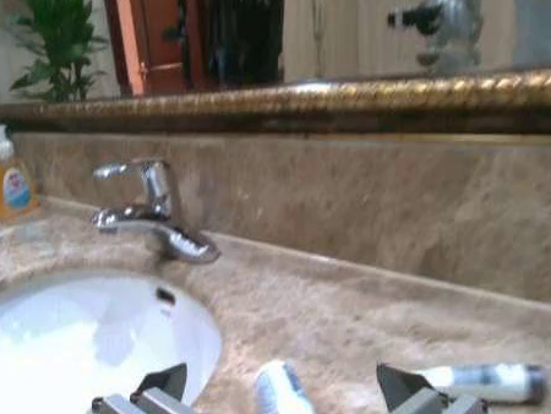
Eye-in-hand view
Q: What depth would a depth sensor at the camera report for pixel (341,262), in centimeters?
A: 54.1
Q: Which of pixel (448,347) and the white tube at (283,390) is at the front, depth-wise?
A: white tube at (283,390)
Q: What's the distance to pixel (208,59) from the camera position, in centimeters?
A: 153.8
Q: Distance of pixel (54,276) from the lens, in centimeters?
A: 66.8
